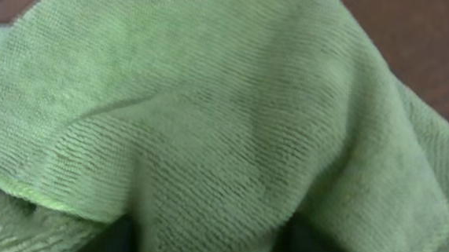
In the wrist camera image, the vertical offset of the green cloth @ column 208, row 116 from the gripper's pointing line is 39mm up.
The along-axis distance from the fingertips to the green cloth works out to 19mm.
